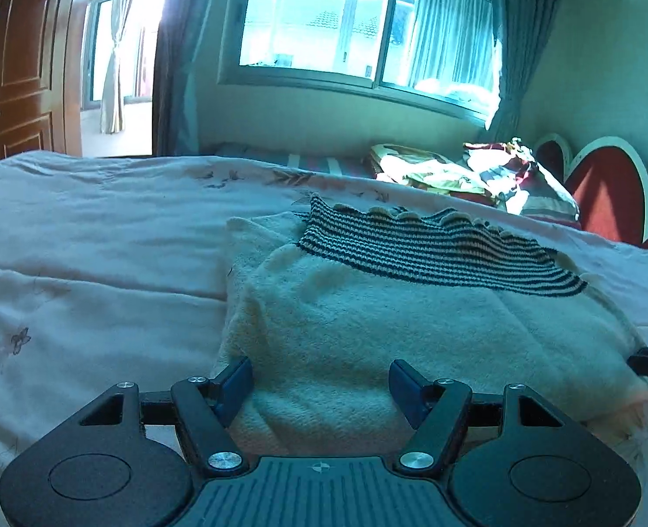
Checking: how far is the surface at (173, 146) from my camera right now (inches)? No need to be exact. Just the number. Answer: 64
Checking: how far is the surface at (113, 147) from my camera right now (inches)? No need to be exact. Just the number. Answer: 102
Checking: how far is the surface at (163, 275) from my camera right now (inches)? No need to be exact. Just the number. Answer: 10
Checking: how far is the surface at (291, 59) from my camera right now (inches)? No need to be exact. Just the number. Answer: 68
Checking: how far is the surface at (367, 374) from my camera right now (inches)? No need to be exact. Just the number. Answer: 7
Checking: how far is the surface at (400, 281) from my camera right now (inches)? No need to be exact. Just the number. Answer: 10
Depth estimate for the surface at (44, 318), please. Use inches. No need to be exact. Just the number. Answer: 7
